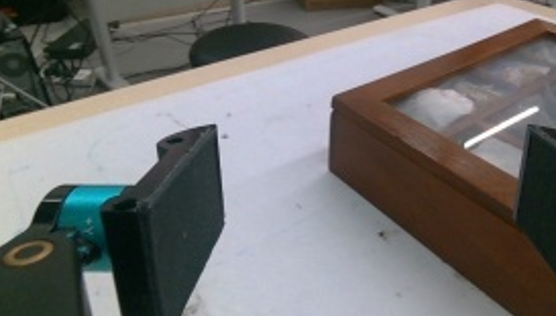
What's the distance to the surface at column 37, row 31 from the camera position? Round it. Tell me briefly.
248 cm, roughly.
At which pixel can you see the box, and how far away, in cm?
column 465, row 241, 23 cm
